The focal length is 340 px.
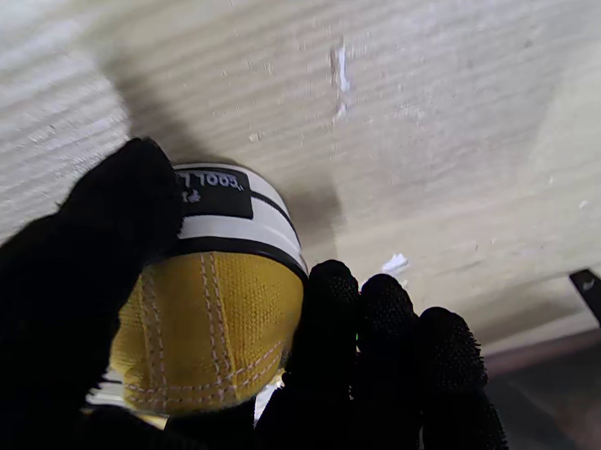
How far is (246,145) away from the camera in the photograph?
104mm

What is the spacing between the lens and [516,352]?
51.6cm

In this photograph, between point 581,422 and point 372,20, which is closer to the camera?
point 372,20

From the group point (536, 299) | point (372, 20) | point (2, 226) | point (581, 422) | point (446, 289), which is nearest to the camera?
point (372, 20)

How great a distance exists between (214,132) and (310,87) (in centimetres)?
2.9

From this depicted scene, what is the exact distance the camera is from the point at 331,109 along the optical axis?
100 mm

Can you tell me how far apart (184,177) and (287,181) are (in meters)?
0.036

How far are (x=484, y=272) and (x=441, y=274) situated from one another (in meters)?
0.039

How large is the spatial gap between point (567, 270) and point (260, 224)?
290mm

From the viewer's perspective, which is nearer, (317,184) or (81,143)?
(81,143)

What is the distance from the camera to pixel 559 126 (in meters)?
0.128

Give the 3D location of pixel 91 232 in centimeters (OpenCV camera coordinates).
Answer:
(-3.9, 0.1, 6.1)

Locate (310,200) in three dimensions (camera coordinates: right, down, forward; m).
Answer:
(0.003, -0.009, 0.134)

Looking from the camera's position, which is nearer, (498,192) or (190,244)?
(190,244)

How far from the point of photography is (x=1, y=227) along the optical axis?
0.110 metres

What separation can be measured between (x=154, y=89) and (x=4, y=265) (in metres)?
0.051

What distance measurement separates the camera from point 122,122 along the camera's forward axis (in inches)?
3.46

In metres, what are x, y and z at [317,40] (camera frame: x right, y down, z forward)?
(0.004, -0.043, 0.082)

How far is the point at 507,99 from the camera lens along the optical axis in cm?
11.2

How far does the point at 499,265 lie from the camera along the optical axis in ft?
0.792

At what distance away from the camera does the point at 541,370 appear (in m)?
0.498

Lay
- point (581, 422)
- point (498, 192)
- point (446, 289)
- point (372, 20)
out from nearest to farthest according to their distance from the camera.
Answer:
point (372, 20) → point (498, 192) → point (446, 289) → point (581, 422)

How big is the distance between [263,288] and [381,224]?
3.30 inches
